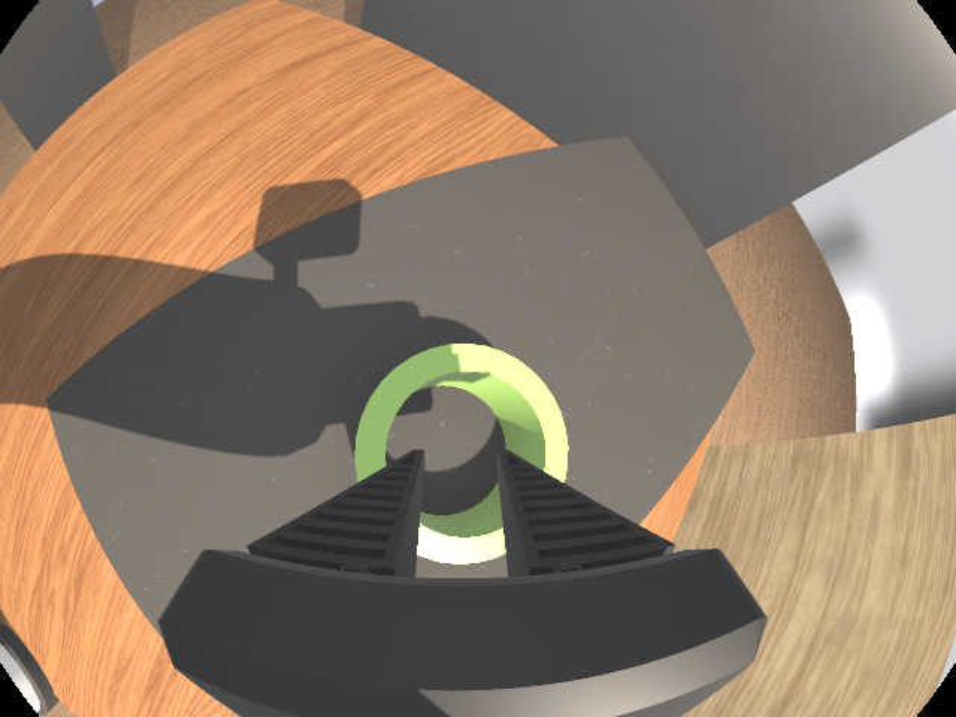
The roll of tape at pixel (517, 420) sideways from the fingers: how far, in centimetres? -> Maybe 3.0 cm to the right.
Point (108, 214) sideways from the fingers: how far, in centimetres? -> Maybe 26.5 cm to the left.
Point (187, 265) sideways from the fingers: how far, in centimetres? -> Maybe 17.3 cm to the left.
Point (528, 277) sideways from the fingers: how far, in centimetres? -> Maybe 4.7 cm to the right.
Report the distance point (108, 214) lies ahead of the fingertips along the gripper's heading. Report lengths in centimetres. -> 8.0 cm along the approach axis.
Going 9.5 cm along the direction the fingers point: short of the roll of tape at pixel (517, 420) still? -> nope
